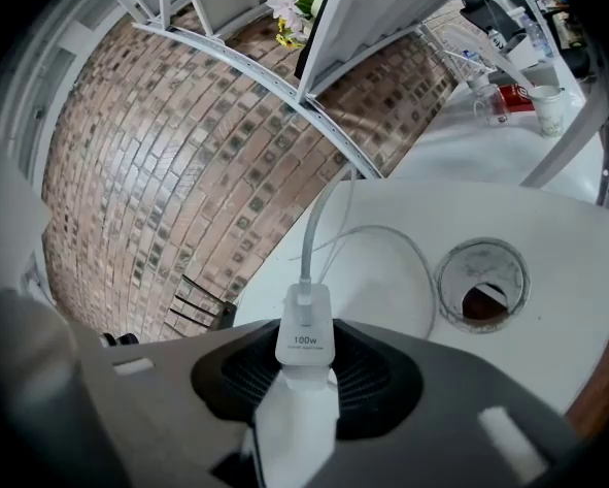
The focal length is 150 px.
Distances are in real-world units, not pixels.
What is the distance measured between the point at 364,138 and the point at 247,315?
674 mm

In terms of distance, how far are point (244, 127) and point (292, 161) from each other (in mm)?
192

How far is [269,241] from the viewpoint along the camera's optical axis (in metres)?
0.557

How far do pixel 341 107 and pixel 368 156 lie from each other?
0.195 meters

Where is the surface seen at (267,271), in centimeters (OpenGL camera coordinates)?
(-11.4, -8.5, -46.7)

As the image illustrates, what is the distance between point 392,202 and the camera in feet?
0.607

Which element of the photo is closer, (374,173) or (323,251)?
(323,251)

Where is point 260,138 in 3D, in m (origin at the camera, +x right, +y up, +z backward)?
(-0.144, 0.335, -0.434)

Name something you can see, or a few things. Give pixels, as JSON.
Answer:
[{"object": "cable", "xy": [308, 237]}, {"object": "charger", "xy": [305, 342]}]

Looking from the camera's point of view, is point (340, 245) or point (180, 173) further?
point (180, 173)

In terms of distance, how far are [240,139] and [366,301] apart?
0.551 metres

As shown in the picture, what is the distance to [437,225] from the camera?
114mm

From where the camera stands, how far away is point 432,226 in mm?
118

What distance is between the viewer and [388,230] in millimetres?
163

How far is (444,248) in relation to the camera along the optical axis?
98mm

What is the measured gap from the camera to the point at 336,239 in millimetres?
246

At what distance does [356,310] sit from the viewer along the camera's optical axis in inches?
5.39

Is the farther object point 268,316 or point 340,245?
point 268,316
